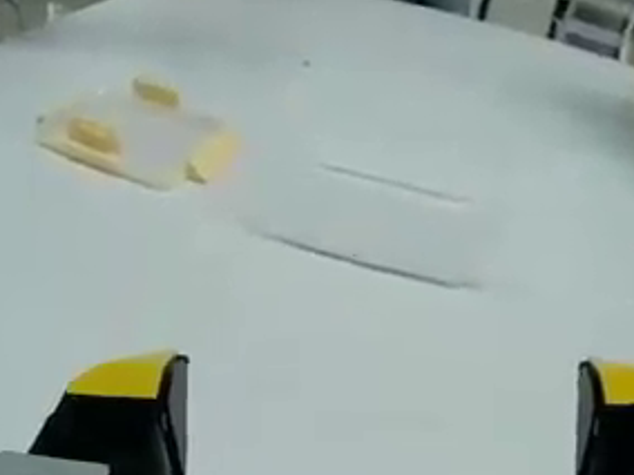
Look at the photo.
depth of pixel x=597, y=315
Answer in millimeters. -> 299 millimeters.
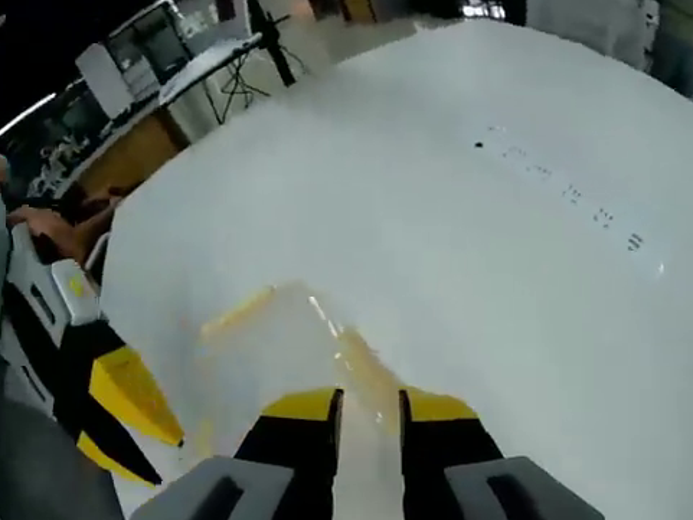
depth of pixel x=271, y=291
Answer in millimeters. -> 288 millimeters.
